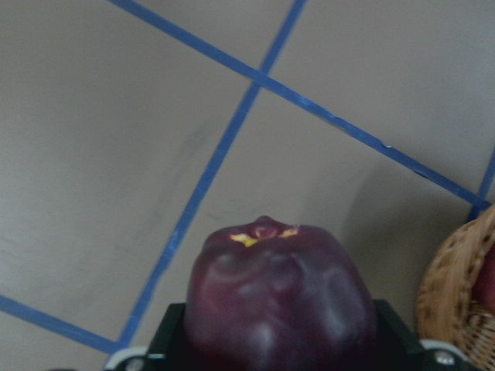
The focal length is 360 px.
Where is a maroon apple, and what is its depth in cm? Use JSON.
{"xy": [279, 301], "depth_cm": 13.2}
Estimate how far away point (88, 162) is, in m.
0.270
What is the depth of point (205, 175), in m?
0.286
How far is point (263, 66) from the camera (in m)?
0.299
